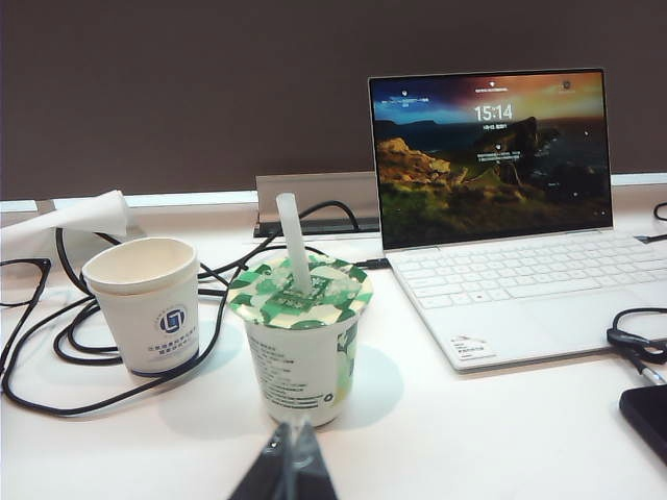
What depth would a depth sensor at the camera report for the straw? ~27.9 centimetres
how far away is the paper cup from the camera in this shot ~31.9 centimetres
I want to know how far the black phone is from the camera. ~30.8 centimetres
